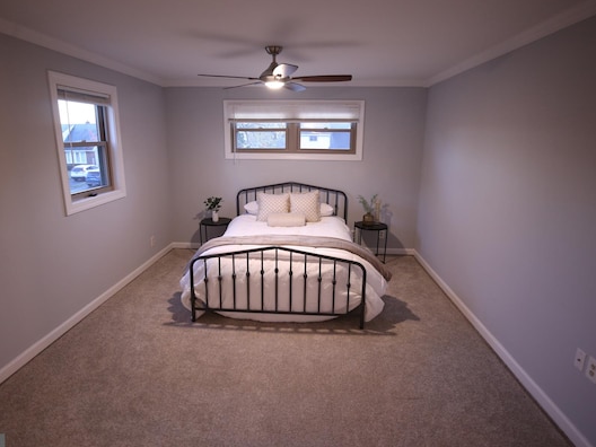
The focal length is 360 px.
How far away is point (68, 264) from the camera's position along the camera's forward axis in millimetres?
3041

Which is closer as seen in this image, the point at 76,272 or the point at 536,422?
the point at 536,422

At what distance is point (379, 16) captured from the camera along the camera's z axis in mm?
2193

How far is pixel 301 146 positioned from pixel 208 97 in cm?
143

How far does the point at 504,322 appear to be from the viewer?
111 inches

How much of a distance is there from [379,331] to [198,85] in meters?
3.82

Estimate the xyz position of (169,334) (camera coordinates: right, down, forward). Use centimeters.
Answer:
(-109, 94, 303)

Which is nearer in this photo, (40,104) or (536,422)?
(536,422)

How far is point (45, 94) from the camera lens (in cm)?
272

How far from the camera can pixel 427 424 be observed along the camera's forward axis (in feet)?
7.09

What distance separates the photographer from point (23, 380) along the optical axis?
242cm

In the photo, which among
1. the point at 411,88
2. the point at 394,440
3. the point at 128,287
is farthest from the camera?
the point at 411,88

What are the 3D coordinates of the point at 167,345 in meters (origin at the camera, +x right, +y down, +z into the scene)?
(-1.05, 0.98, 2.87)

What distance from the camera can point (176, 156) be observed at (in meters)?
5.03

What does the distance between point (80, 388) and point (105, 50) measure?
2721 millimetres

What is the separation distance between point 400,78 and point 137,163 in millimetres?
3396

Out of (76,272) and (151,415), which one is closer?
(151,415)

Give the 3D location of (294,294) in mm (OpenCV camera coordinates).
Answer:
(-38, 618, 3168)

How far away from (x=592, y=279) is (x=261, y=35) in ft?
8.36

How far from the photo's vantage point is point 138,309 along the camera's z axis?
135 inches

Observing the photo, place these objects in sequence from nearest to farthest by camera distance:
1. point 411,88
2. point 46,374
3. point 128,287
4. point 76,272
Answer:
1. point 46,374
2. point 76,272
3. point 128,287
4. point 411,88

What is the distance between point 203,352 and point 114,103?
268 cm

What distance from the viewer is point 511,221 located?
2.73 metres
